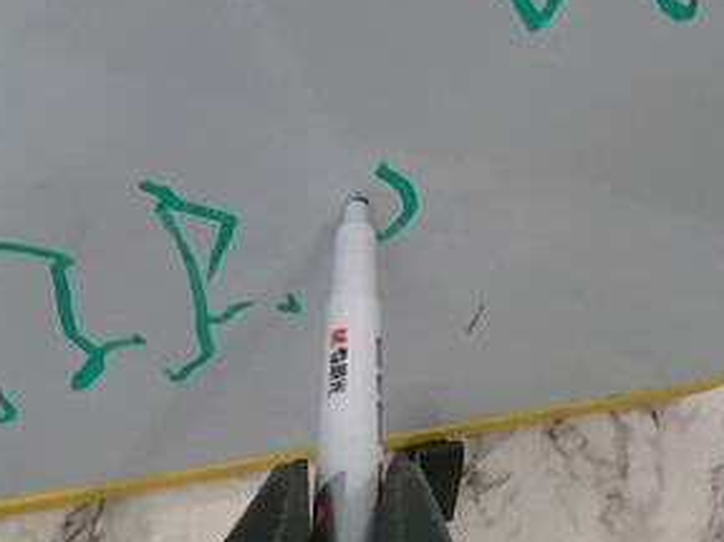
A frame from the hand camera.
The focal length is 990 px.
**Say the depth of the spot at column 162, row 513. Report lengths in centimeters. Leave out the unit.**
28.5

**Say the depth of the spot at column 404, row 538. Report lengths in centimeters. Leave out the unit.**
10.9

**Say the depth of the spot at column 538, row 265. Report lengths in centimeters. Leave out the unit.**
23.5

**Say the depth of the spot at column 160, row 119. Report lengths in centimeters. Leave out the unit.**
17.6

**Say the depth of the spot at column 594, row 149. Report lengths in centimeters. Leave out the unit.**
20.7

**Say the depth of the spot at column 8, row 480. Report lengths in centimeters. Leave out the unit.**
25.3

